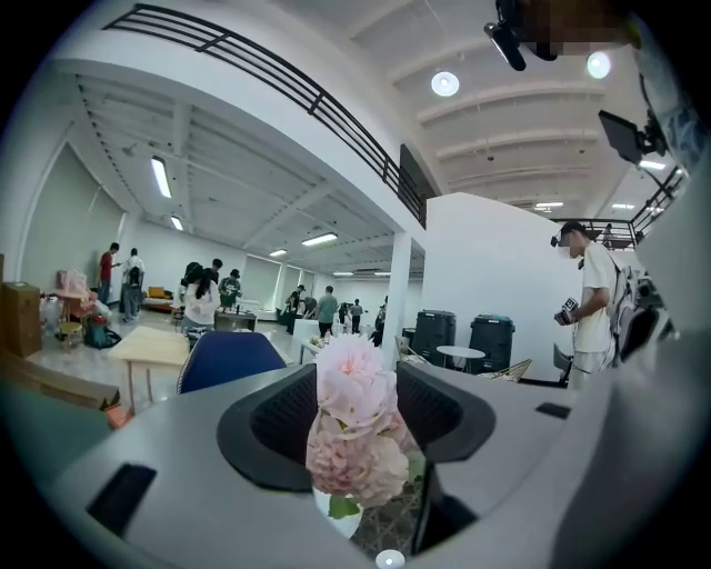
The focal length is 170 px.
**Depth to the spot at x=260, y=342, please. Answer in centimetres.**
Looks like 58.9 centimetres.

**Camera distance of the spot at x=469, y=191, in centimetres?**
471.0 centimetres from the camera.

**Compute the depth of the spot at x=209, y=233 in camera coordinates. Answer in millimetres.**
Estimated at 3887 millimetres.

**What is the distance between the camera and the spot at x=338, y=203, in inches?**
About 97.8 inches.

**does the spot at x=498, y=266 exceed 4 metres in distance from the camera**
no

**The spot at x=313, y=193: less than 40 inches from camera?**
no

